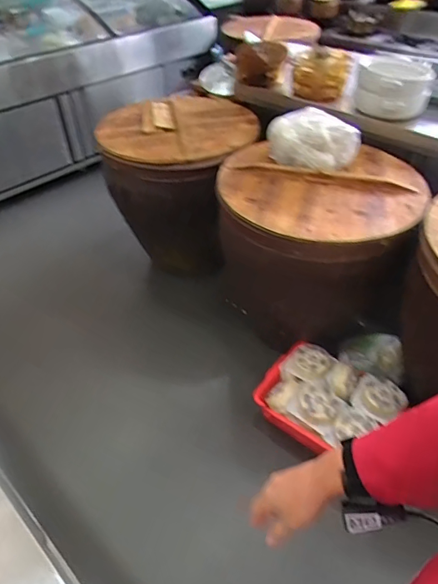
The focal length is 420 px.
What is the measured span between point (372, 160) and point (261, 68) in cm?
92.0

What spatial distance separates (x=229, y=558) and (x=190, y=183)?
4.344 feet

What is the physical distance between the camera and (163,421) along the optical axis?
5.528ft

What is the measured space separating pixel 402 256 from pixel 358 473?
3.317 feet

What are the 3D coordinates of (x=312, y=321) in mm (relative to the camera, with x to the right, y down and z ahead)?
(369, 115, 1665)

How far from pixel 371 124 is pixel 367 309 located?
0.808m

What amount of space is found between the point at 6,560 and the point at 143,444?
1.060 metres

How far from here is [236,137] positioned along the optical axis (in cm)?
183.2

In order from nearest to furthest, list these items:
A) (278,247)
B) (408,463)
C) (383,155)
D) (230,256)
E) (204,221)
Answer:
(408,463), (278,247), (230,256), (383,155), (204,221)

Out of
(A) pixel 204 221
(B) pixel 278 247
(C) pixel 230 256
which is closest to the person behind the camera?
(B) pixel 278 247

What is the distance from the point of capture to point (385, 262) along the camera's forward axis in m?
1.354

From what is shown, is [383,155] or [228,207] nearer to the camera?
[228,207]

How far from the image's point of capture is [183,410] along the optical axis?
1.689 metres

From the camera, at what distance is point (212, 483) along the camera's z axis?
161.7 centimetres

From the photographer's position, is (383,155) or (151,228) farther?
(151,228)

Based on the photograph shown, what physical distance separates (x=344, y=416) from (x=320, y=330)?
41.3 centimetres

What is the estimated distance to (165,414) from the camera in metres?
1.686

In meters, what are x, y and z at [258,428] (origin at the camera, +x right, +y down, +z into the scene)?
(0.152, 0.531, 1.644)

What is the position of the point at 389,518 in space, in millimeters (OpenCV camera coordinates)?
(196, 259, 484)

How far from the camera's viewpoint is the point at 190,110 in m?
2.036

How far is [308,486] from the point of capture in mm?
510

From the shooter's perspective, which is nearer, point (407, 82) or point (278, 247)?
point (278, 247)

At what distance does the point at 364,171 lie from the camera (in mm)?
1535
